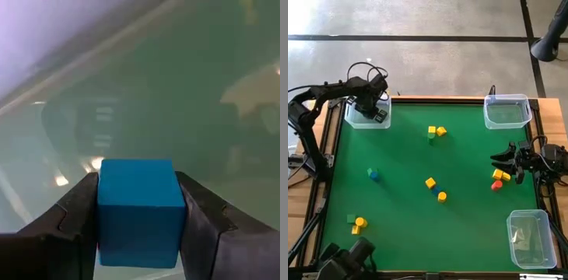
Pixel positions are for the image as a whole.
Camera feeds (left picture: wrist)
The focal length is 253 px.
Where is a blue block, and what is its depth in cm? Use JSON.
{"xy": [141, 209], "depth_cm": 8.0}
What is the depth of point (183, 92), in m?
0.104
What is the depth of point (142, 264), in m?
0.090
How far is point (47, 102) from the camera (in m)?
0.120
